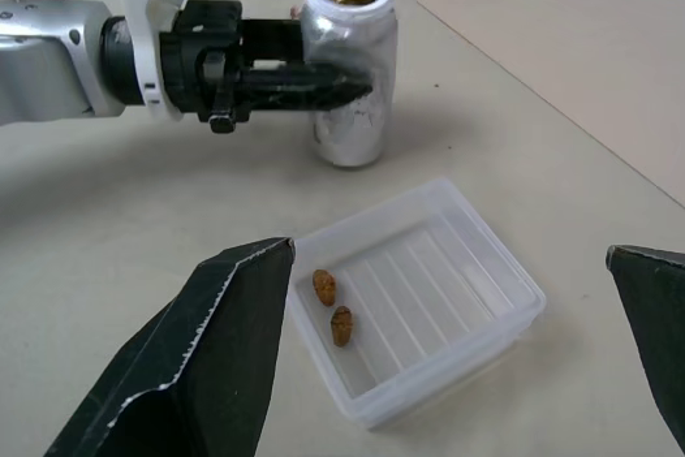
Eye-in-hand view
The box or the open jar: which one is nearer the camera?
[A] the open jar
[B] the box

[B]

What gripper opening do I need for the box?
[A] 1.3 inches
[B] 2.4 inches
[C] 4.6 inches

[C]

